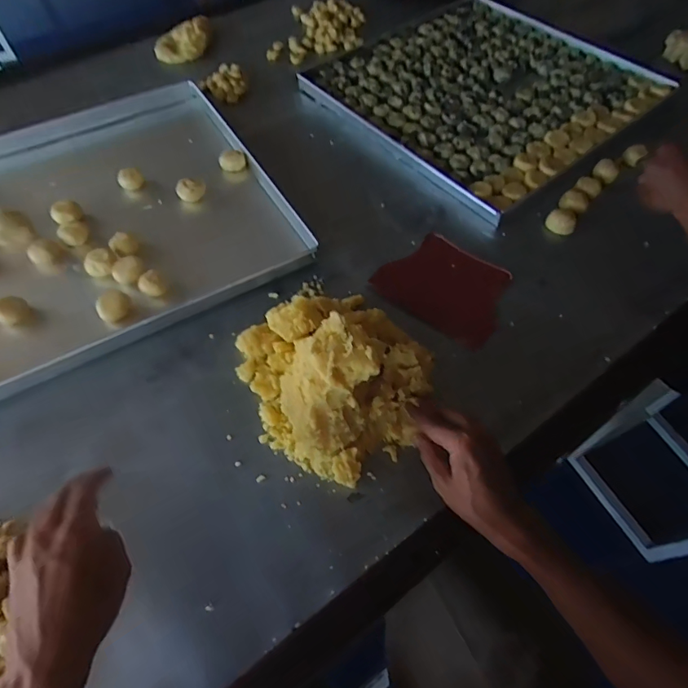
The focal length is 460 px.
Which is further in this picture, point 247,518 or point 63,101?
point 63,101

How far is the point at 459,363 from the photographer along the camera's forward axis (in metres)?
0.586

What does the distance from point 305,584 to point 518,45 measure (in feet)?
3.448

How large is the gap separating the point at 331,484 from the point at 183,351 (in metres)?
0.246

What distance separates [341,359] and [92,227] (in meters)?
0.490

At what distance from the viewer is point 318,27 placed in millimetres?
974

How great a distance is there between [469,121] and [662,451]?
1.012 metres

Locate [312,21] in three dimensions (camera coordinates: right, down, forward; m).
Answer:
(-0.068, -0.705, 0.993)

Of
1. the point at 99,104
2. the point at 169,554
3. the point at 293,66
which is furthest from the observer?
the point at 293,66

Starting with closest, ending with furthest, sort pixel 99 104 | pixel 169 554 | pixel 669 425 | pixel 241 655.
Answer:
pixel 241 655
pixel 169 554
pixel 99 104
pixel 669 425

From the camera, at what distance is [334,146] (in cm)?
77.5

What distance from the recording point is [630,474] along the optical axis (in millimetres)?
1293

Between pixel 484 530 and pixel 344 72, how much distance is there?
33.28 inches

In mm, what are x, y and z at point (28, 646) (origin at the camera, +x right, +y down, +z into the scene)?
(-208, 199, 307)

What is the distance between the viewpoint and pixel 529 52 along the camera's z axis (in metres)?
0.911

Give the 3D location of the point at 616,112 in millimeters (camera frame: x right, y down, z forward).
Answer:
(485, -411, 798)

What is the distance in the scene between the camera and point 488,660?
0.480m

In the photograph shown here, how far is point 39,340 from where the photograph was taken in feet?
1.965

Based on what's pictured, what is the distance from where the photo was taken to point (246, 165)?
74.1 centimetres

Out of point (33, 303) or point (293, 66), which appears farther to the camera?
point (293, 66)

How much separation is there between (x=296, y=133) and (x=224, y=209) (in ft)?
0.632

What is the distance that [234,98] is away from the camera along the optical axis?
2.838 ft

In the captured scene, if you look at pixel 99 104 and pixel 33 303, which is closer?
pixel 33 303
